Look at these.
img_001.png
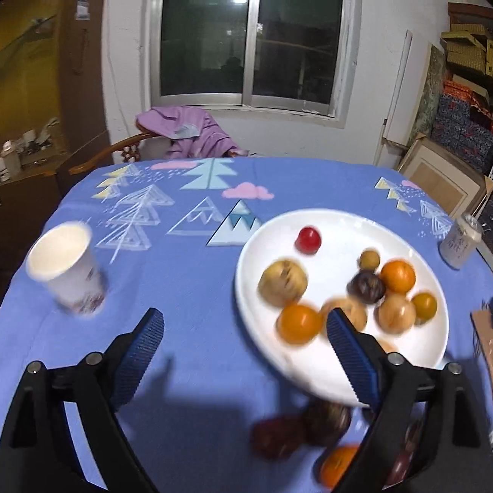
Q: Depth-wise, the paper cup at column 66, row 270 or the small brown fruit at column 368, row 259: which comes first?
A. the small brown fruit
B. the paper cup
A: B
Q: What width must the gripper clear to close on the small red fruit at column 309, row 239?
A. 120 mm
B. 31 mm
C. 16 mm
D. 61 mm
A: B
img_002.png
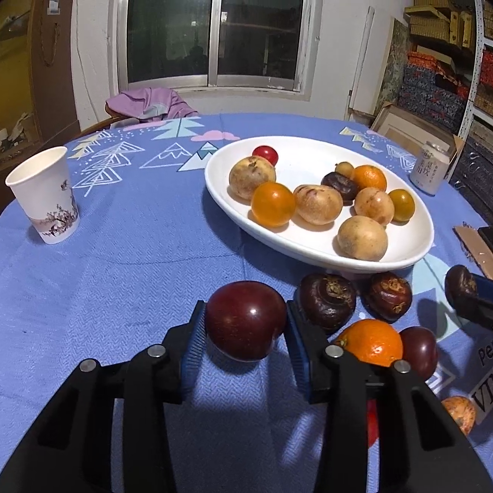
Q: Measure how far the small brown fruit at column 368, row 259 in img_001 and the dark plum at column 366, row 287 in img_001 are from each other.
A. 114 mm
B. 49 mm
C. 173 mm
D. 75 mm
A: B
